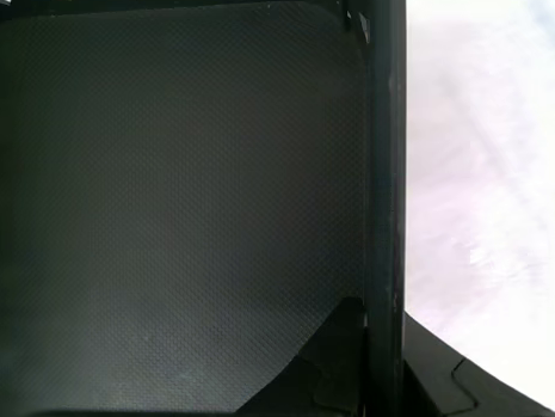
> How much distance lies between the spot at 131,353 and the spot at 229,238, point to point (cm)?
6cm.
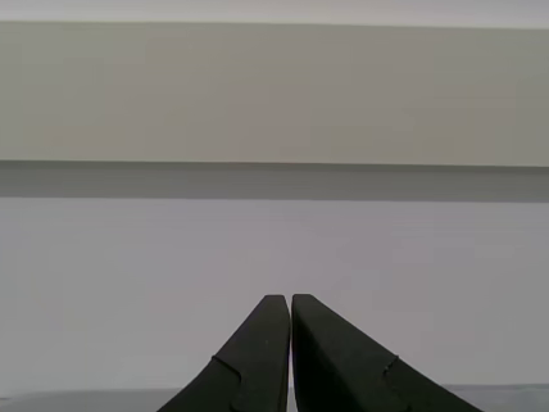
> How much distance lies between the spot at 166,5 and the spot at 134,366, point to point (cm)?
39cm.
